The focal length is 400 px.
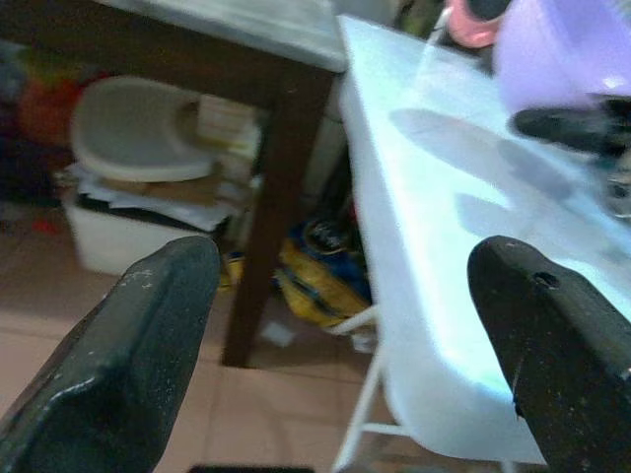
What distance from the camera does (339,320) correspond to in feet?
2.857

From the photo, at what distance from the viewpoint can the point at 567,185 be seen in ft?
1.077

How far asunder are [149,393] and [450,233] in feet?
0.615

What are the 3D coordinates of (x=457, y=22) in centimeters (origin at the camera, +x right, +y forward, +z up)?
(24.9, 71.3, 39.1)

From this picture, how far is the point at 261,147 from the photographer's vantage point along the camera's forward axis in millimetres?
1105

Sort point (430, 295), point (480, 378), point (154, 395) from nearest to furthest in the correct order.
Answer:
1. point (154, 395)
2. point (480, 378)
3. point (430, 295)

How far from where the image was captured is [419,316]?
0.562ft

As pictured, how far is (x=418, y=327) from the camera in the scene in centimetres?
17.0

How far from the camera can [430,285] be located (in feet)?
0.585

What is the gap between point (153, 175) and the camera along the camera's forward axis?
892 mm

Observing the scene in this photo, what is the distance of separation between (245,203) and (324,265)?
239 millimetres

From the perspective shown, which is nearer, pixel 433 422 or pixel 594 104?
pixel 433 422

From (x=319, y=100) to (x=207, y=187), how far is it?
0.524 metres

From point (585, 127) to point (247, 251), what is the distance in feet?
1.741

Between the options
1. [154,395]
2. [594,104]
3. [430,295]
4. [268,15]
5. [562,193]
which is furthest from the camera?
[268,15]

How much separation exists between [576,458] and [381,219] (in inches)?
7.45

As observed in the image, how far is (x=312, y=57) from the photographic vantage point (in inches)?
17.90

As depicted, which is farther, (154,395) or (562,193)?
(562,193)

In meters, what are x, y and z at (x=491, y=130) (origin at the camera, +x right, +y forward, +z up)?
(0.172, 0.400, 0.109)

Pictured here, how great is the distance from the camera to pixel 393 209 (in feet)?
0.767

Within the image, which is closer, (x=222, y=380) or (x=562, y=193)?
(x=562, y=193)

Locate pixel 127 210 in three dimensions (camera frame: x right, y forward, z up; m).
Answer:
(-0.422, 0.876, 0.064)

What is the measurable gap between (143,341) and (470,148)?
0.334 meters
